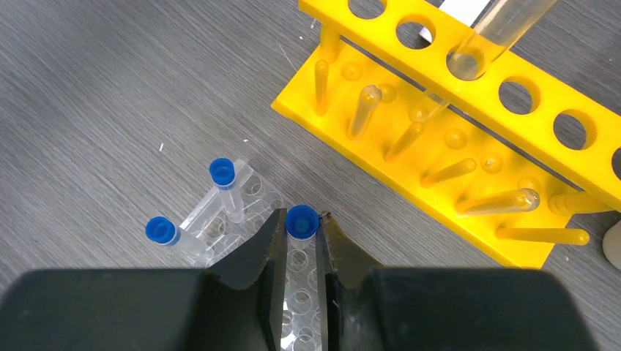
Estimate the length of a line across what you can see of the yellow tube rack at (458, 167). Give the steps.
Actual size ≈ 21.3 cm
Opposite edges: (319, 45), (596, 211)
Size in pixels = √((596 − 319)² + (211 − 45)²) = 323 px
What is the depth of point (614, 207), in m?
0.16
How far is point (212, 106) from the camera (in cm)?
26.3
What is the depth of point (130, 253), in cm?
24.5
